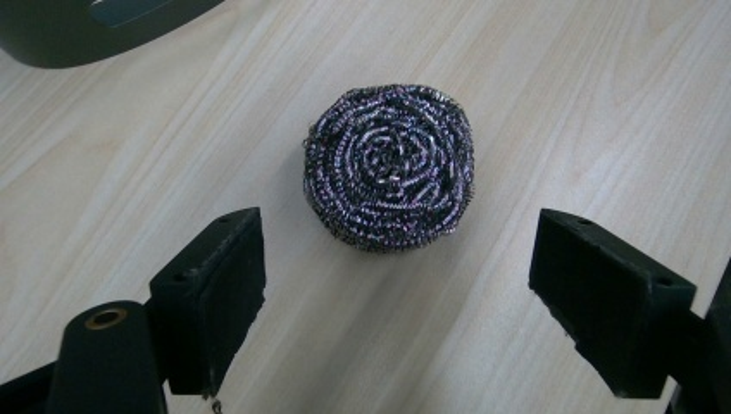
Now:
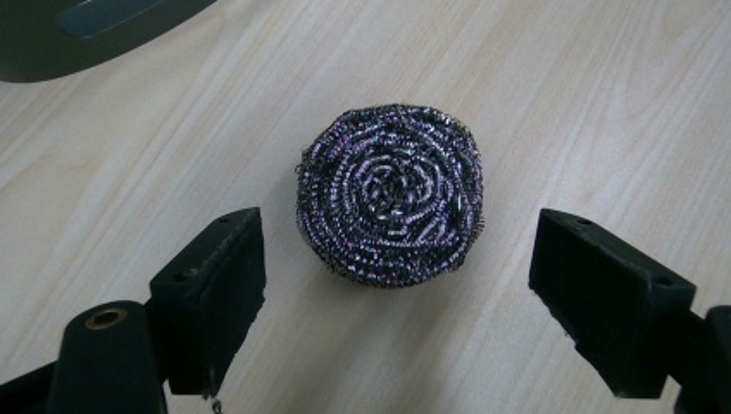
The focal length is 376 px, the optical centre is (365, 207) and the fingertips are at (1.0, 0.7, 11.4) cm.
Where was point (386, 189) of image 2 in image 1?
[385, 157]
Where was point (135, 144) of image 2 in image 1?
[155, 124]
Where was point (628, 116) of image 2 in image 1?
[614, 103]
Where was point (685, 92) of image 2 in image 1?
[668, 81]
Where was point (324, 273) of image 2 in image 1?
[328, 243]
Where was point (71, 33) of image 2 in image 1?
[101, 21]
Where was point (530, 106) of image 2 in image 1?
[521, 93]
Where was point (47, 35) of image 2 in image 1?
[80, 22]
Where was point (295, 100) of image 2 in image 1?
[303, 86]
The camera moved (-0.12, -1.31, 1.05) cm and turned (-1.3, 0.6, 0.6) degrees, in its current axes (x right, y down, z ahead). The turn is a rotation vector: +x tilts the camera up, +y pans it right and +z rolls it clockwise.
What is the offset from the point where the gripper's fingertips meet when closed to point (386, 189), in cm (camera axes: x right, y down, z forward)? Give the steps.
Match in image 1: (385, 157)
Lens distortion: small
With the camera's turn undone = (385, 157) rotated by (1.3, -0.6, -0.6) degrees = (381, 148)
Disparity in y = 148 − 189 = -41 px
Pixels from centre = 148 − 207 = -59 px
Depth = (focal length × move down − pixels from centre × move ahead) ÷ disparity = (376 × (-1.31) − (-59) × 1.05) ÷ (-41) = (-492.56 − (-61.95)) ÷ (-41) = -430.61 ÷ (-41) = 10.5 cm
Right of the camera = (x − centre x) × depth ÷ focal length = (386 − 365) × 10.5 ÷ 376 = 0.6 cm
Down from the camera = (y − centre y) × depth ÷ focal length = (189 − 207) × 10.5 ÷ 376 = -0.5 cm
Offset = (right, down, depth) − fingertips = (0.6, -0.5, 10.5) − (1.0, 0.7, 11.4) = (-0.4, -1.2, -0.9) cm
If I closed now, would that point be between the fingertips? maybe
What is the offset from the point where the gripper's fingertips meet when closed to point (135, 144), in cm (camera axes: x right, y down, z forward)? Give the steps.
Match in image 1: (155, 124)
Lens distortion: small
With the camera's turn undone = (155, 124) rotated by (1.3, -0.6, -0.6) degrees = (148, 117)
Disparity in y = 117 − 144 = -27 px
Pixels from centre = 117 − 207 = -90 px
Depth = (focal length × move down − pixels from centre × move ahead) ÷ disparity = (376 × (-1.31) − (-90) × 1.05) ÷ (-27) = (-492.56 − (-94.5)) ÷ (-27) = -398.06 ÷ (-27) = 14.7 cm
Right of the camera = (x − centre x) × depth ÷ focal length = (135 − 365) × 14.7 ÷ 376 = -9.0 cm
Down from the camera = (y − centre y) × depth ÷ focal length = (144 − 207) × 14.7 ÷ 376 = -2.5 cm
Offset = (right, down, depth) − fingertips = (-9.0, -2.5, 14.7) − (1.0, 0.7, 11.4) = (-10.0, -3.2, 3.3) cm
If I closed now, would that point be between the fingertips? no
